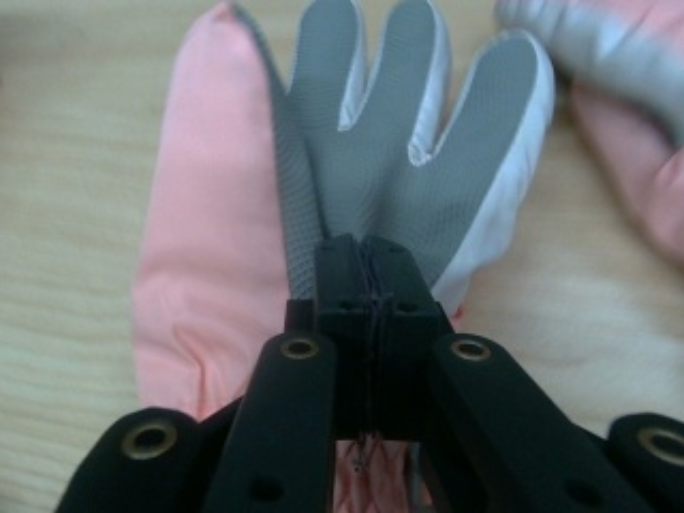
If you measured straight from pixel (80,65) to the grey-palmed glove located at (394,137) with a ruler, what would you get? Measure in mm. 201
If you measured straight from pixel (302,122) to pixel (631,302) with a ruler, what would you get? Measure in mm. 120
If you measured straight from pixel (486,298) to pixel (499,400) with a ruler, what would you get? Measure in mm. 92
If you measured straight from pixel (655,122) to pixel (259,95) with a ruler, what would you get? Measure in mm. 124
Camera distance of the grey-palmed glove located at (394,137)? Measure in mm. 156
